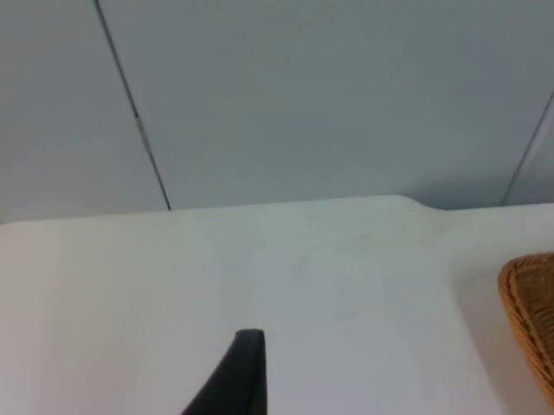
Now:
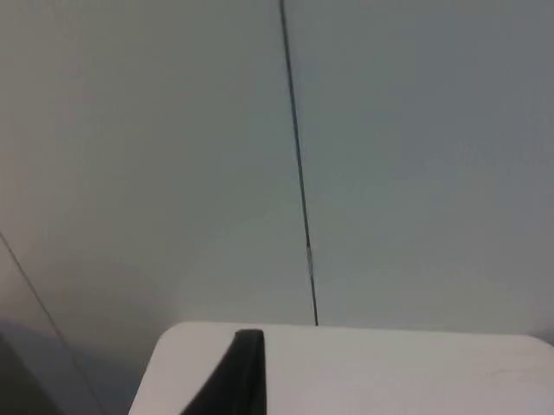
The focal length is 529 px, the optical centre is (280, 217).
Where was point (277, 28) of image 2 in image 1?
out of view
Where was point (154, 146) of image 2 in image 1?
out of view
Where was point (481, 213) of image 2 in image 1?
[346, 47]
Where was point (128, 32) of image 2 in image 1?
out of view
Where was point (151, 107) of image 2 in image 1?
out of view
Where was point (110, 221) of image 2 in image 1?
out of view
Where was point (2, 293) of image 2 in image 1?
out of view
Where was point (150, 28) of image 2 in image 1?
out of view
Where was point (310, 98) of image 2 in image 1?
out of view
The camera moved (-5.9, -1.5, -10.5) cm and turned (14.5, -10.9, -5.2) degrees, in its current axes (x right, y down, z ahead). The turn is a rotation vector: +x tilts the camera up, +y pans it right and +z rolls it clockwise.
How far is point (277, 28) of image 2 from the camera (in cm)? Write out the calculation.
Match in image 1: out of view, so can't triangulate
Estimated depth ≈ 44.2 cm
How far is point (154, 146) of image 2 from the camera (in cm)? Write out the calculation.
Match in image 1: out of view, so can't triangulate
Estimated depth ≈ 53.7 cm
